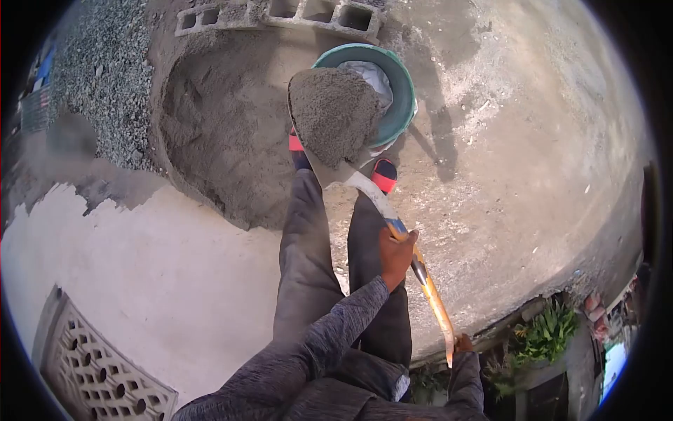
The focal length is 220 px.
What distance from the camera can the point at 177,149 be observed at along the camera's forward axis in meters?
0.887

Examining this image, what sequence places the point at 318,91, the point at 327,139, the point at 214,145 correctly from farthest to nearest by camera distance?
the point at 214,145, the point at 327,139, the point at 318,91

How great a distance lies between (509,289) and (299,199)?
222.9 cm

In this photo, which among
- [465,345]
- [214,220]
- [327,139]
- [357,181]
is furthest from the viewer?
[214,220]

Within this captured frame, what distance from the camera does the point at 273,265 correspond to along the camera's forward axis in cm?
103.8

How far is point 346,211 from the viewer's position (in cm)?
116.0

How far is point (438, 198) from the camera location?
0.997 m

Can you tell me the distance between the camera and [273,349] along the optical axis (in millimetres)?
290

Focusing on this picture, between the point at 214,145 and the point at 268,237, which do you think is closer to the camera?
the point at 214,145

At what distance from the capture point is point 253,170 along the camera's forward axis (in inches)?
42.04

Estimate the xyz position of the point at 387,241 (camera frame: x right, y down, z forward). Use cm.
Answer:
(13.1, 5.8, 46.7)

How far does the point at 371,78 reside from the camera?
641mm

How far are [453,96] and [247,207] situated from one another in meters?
1.166

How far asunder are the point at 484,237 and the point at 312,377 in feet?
4.379

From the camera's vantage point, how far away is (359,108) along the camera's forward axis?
1.377ft

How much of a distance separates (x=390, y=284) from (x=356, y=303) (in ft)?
0.271

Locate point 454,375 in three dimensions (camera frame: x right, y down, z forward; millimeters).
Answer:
(362, 460, 411)

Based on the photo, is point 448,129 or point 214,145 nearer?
point 448,129

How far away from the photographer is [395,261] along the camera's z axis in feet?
1.379

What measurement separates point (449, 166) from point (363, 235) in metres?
0.546

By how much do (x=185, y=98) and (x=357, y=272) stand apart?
1053 mm

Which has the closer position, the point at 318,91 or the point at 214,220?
the point at 318,91

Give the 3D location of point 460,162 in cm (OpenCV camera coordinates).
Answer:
(61.4, -24.6, 85.0)
